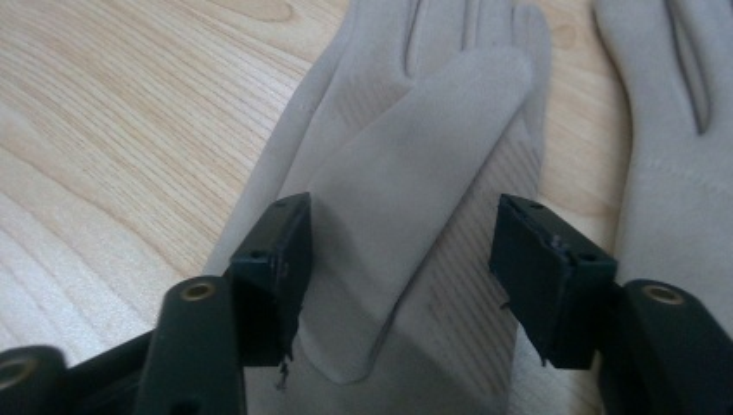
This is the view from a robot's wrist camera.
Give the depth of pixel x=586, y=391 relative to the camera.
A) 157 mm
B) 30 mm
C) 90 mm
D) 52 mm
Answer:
C
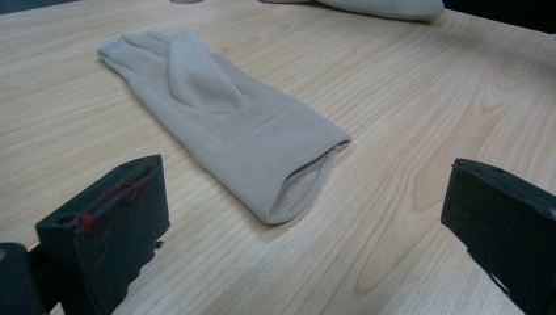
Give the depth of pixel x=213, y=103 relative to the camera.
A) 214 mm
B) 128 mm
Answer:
A
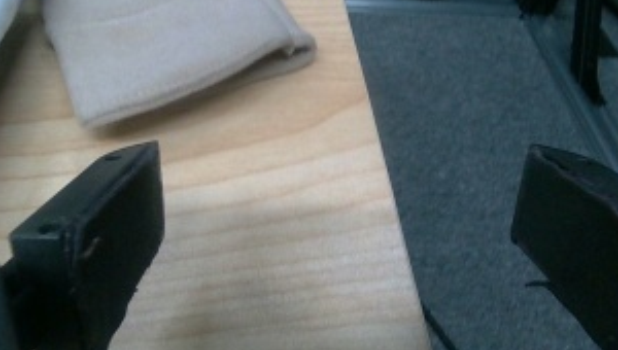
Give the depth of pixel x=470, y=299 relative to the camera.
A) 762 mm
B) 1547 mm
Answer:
A
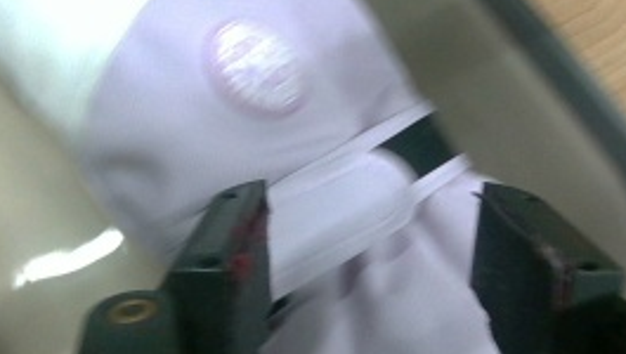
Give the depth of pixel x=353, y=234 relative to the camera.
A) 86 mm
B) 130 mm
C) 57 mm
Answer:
B
